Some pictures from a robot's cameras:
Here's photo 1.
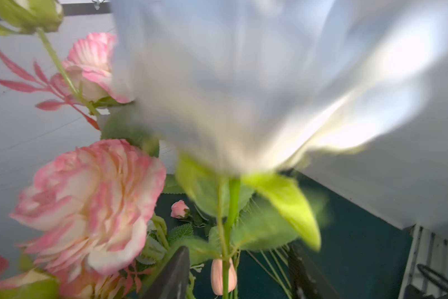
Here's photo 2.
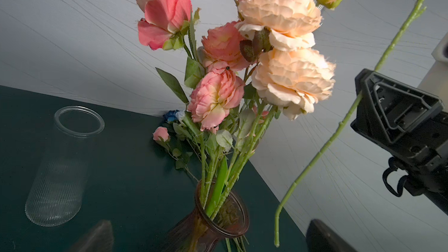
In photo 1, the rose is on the left.
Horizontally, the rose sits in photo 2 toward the right.
